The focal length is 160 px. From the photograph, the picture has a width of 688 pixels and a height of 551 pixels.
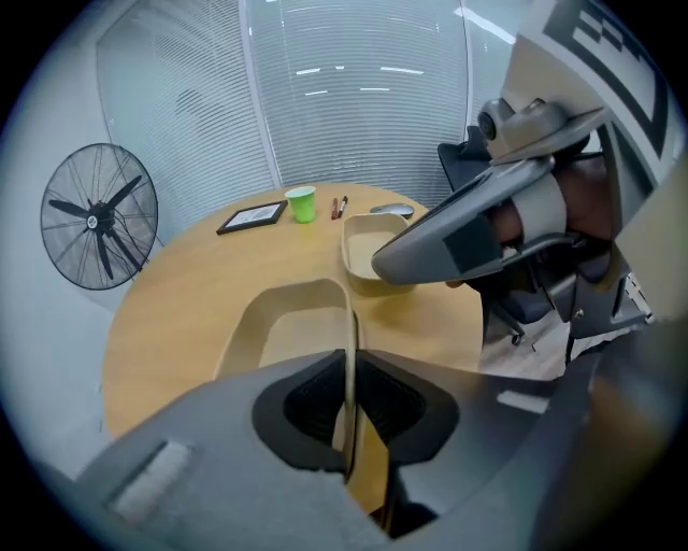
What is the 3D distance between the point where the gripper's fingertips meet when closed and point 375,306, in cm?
10.3

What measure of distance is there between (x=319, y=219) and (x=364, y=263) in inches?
8.33

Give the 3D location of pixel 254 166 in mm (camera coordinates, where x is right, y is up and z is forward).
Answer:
(-478, 553, 691)

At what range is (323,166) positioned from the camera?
2.478 feet

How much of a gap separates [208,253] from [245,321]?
34.8 cm

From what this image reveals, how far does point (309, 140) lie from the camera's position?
658mm

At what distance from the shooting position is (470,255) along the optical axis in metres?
0.061

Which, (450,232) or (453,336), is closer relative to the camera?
(450,232)

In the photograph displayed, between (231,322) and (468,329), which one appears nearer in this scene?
(468,329)

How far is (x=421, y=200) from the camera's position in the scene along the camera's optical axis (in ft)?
3.083

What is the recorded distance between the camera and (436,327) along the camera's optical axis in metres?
0.176

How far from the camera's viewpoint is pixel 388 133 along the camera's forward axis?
66.4 cm

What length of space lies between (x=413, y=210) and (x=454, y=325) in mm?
291

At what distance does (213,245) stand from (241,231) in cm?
8.9

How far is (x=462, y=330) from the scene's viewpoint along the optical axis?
6.55 inches

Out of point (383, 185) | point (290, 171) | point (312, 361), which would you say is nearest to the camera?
point (312, 361)

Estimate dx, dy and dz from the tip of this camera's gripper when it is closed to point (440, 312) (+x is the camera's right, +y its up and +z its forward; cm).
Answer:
(11.4, 0.1, 7.9)

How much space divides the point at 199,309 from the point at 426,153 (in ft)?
3.739

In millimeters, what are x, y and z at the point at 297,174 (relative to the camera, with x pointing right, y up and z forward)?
(-260, 518, 769)

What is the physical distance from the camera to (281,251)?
31.8 cm

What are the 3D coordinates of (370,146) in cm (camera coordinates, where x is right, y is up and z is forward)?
(12.4, 64.5, 70.8)

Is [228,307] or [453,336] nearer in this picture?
[453,336]

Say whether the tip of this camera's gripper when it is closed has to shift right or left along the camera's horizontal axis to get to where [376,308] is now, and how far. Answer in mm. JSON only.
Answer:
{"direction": "right", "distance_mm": 32}

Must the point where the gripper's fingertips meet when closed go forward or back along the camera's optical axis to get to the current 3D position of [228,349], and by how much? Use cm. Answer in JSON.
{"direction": "forward", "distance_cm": 2.1}

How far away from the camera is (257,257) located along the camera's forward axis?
0.311 m

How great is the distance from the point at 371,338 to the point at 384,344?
0.65 inches

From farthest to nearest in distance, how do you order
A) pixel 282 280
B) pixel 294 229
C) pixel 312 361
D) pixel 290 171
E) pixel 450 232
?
pixel 290 171 > pixel 294 229 > pixel 282 280 > pixel 312 361 > pixel 450 232
